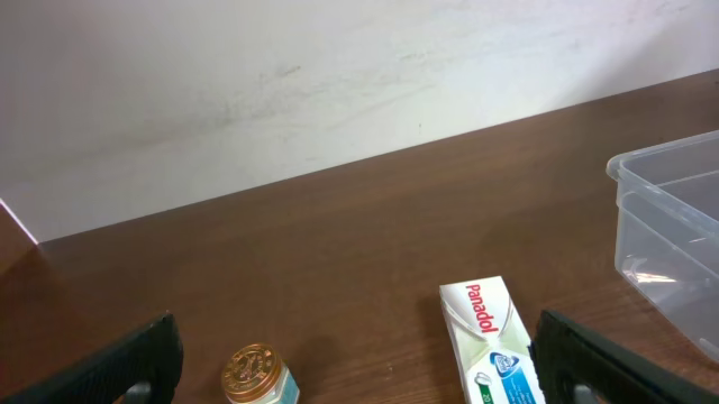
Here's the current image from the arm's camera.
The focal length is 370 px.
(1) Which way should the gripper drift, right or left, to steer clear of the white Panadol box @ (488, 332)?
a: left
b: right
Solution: a: left
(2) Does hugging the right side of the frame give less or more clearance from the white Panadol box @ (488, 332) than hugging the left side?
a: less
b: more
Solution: a: less
